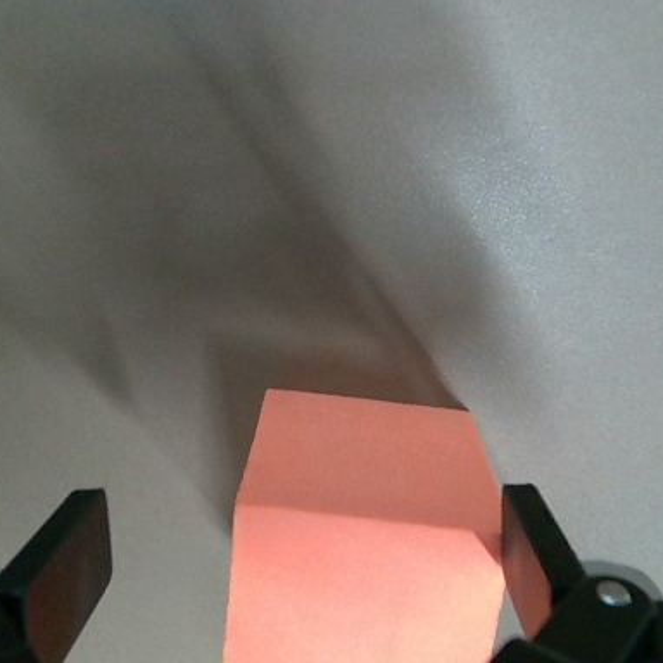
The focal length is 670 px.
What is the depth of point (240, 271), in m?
0.19
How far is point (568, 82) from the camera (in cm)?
17.6
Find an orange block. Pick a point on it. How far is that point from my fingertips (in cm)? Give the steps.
Where the fingertips would meet: at (307, 494), depth ~ 16.4 cm
Orange block: at (368, 524), depth ~ 14.1 cm
Forward = object depth - fingertip depth = 14.1 - 16.4 = -2.3 cm
Right of the fingertips ~ 1.4 cm
Down from the fingertips ~ -0.2 cm
Straight-line distance = sqrt(forward**2 + right**2 + down**2) = sqrt((-2.3)**2 + 1.4**2 + (-0.2)**2) = 2.7 cm
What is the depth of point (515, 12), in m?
0.17
